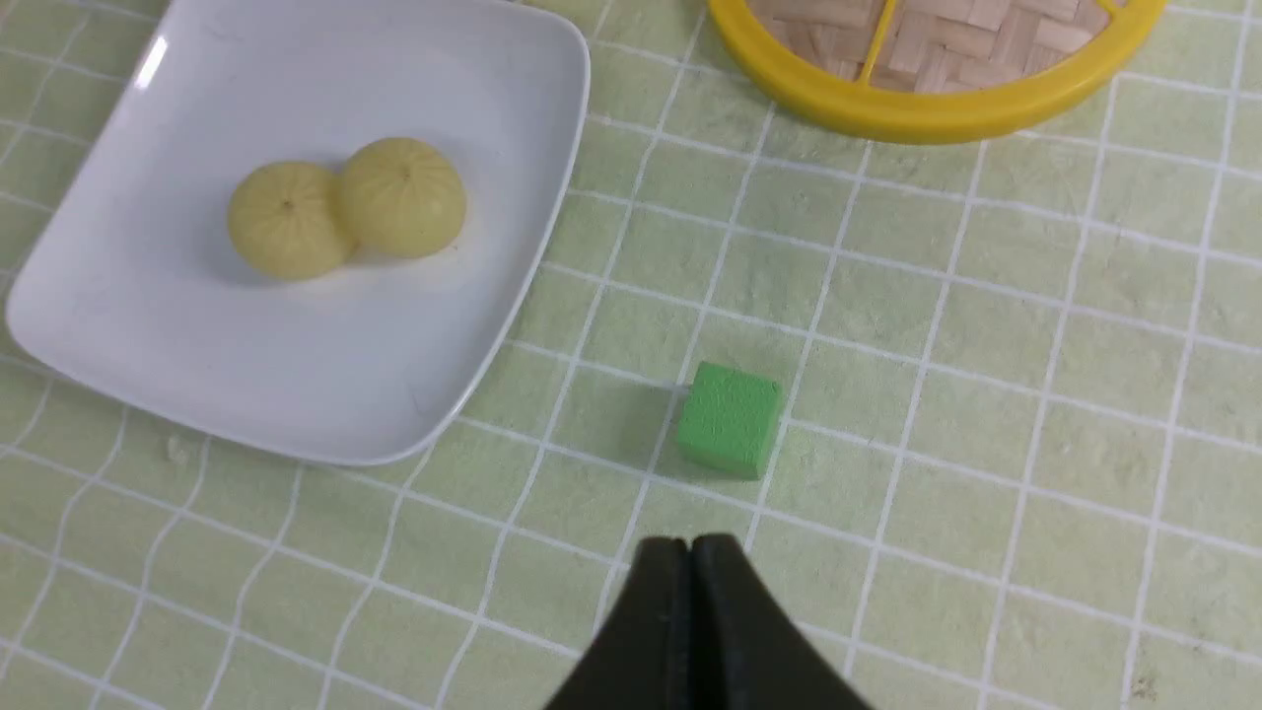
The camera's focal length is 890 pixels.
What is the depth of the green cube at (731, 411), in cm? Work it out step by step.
Physical span ≈ 4.0 cm
Opposite edges: (716, 468), (743, 372)
Span in the image = √((743 - 716)² + (468 - 372)²) = 100 px
Depth = focal length · physical span / span in the image = 890 · 4.0 / 100 = 35.6 cm
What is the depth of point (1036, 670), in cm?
33.4
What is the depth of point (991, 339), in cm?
37.8
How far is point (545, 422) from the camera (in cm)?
39.5
